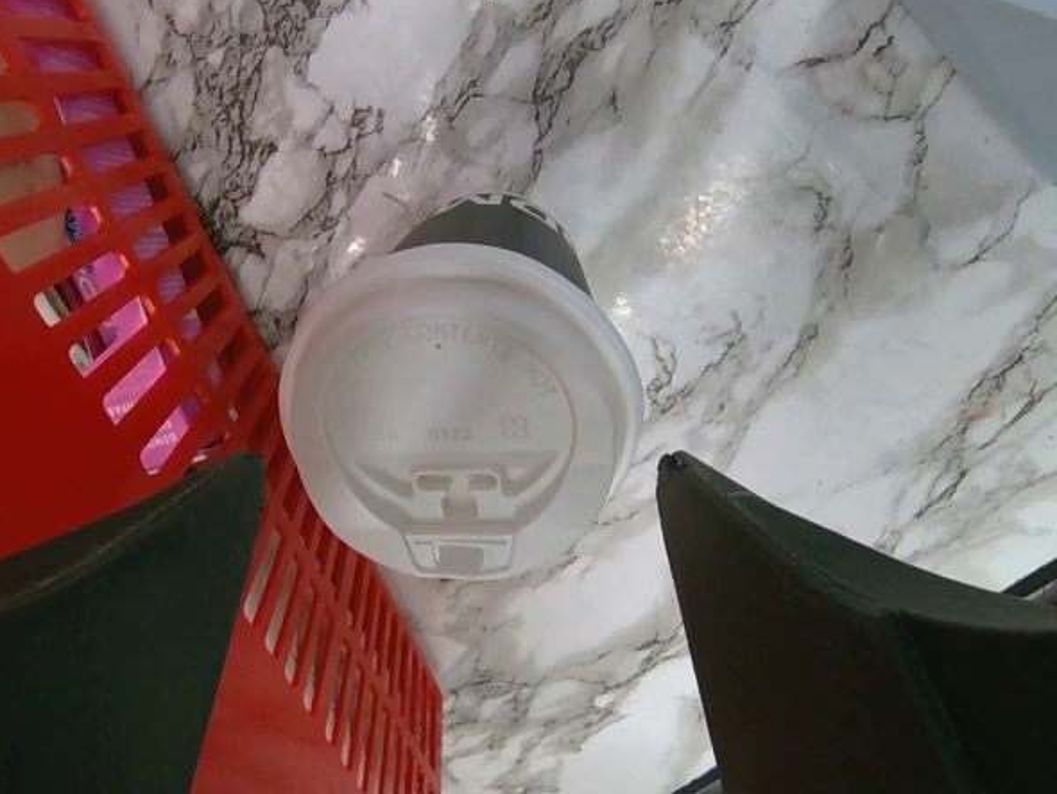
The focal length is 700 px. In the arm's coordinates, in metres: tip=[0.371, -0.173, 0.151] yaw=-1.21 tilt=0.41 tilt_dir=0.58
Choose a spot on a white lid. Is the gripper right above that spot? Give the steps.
White lid: at (461, 395)
Where the gripper would land: (463, 437)
Error right in the picture ~ 0.000 m
Error up in the picture ~ 0.011 m
Picture right, in the arm's axes = (cos(yaw), sin(yaw)) = (cos(-1.21), sin(-1.21)) = (0.353, -0.936)
Picture up, in the arm's axes = (-sin(yaw), cos(yaw)) = (0.936, 0.353)
Move = error right * picture right + error up * picture up = 0.000 * (0.353, -0.936) + 0.011 * (0.936, 0.353) = (0.010, 0.004) m
Target = tip + move = (0.371, -0.173) + (0.010, 0.004) = (0.381, -0.169) m
Distance to move = sqrt(0.010**2 + 0.004**2) = 0.011 m
Lined up (within 0.02 m)? 0.011 < 0.02, so yes
